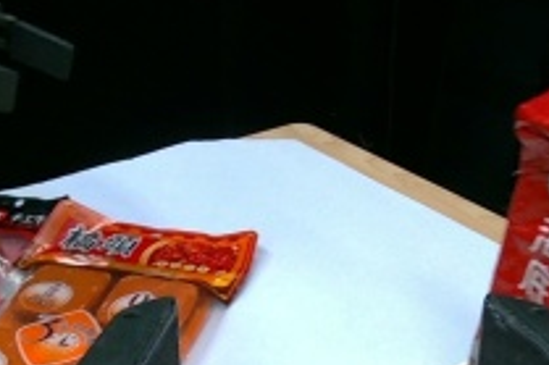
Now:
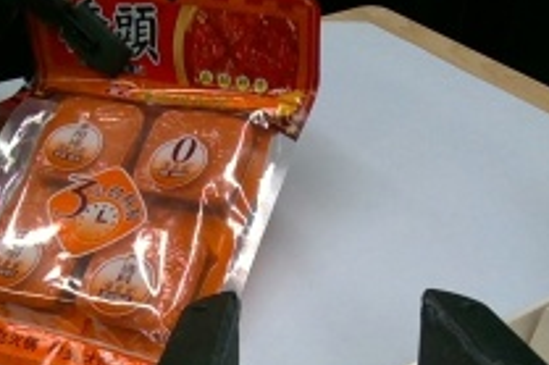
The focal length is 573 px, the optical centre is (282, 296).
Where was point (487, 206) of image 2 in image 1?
[394, 300]
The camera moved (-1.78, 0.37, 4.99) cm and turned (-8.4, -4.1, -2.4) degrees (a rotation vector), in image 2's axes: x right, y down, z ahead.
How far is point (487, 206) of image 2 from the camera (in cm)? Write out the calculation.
In image 1: (394, 300)
Lens distortion: small
Without the rotation = (394, 300) rotated by (8.4, 4.1, 2.4) degrees = (440, 221)
Parallax in x = 440 - 487 = -47 px
Pixels from centre = 440 - 282 = 158 px
Depth = (focal length · move right - pixels from centre · move ahead) / parallax = (573 · (-1.78) - 158 · 4.99) / (-47) = (-1019.94 - 788.42) / (-47) = -1808.36 / (-47) = 38.5 cm
